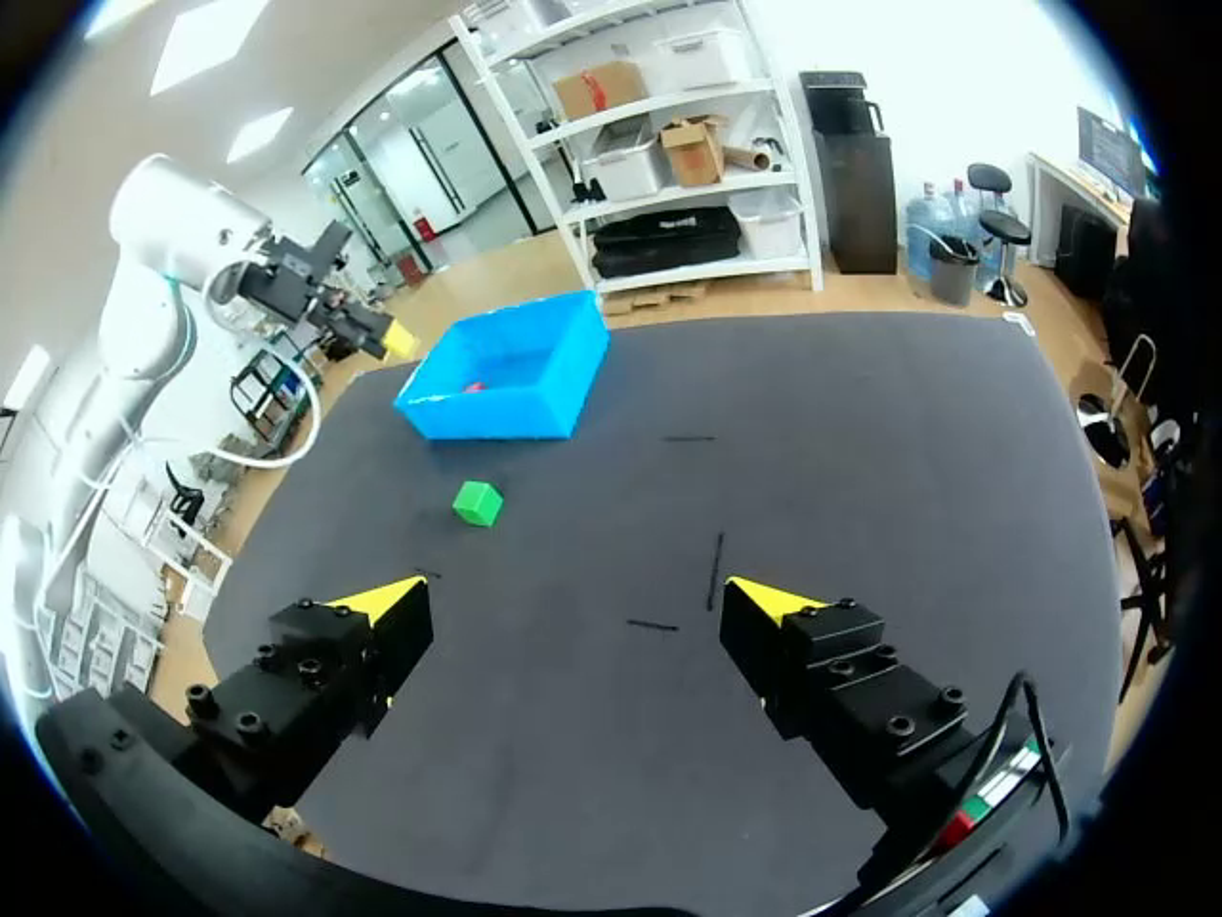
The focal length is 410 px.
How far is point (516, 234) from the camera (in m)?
3.548
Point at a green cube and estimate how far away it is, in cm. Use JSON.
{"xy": [478, 503], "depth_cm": 35.4}
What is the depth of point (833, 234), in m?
1.474
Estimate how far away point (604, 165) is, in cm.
136.4
